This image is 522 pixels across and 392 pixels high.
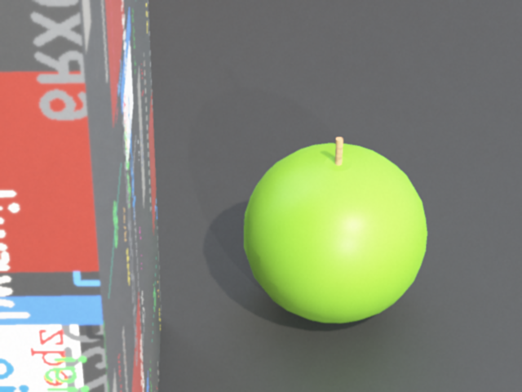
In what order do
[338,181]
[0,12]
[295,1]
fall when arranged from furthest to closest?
[295,1] → [338,181] → [0,12]

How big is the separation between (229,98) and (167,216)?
93 millimetres

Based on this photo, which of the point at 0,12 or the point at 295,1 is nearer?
the point at 0,12

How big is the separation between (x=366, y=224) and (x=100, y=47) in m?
0.228

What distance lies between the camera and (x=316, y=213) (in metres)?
0.473

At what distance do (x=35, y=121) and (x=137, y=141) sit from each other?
141 mm

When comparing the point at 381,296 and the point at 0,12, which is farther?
the point at 381,296

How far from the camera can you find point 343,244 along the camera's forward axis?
47.1cm

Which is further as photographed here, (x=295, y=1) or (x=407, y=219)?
(x=295, y=1)

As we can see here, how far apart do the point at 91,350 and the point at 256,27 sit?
0.444 meters

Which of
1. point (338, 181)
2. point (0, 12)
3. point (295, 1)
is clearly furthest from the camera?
point (295, 1)

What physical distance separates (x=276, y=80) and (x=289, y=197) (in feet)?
0.582

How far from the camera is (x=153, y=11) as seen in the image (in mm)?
701

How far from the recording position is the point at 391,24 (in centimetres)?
69.3

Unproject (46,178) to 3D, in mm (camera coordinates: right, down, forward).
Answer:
(-36, -3, 237)

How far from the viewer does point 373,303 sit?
19.11 inches

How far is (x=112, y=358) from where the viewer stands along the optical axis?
0.910 feet

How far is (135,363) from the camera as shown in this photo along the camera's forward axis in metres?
0.354

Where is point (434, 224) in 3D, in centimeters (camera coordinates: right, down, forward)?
(6.9, 1.1, 55.9)

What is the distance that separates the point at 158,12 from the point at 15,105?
1.570 ft

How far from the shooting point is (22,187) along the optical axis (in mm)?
238

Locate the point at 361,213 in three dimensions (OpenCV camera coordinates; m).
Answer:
(0.034, 0.006, 0.473)

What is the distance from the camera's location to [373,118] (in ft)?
2.041
